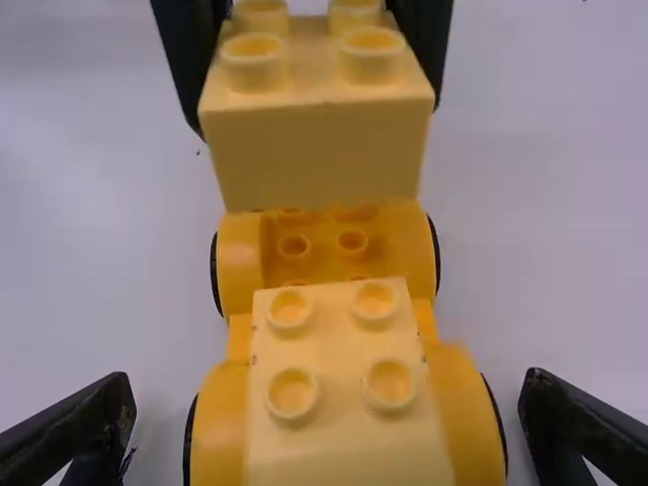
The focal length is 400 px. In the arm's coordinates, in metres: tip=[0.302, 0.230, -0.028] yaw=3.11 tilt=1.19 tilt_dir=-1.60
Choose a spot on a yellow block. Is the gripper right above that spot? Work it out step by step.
Yellow block: at (349, 426)
Going straight down, the gripper lands at: (328, 393)
Error right in the picture ≈ 0.005 m
Error up in the picture ≈ -0.016 m
Picture right, in the arm's axes = (cos(yaw), sin(yaw)) = (cos(3.11), sin(3.11)) = (-1.000, 0.032)
Picture up, in the arm's axes = (-sin(yaw), cos(yaw)) = (-0.032, -1.000)
Move = error right × picture right + error up × picture up = 0.005 × (-1.000, 0.032) + (-0.016) × (-0.032, -1.000) = (-0.004, 0.016) m
New position = tip + move = (0.302, 0.230) + (-0.004, 0.016) = (0.298, 0.246) m
Distance to move = √((-0.004)² + 0.016²) = 0.016 m
Lined up (within 0.02 m)? 0.016 < 0.02, so yes
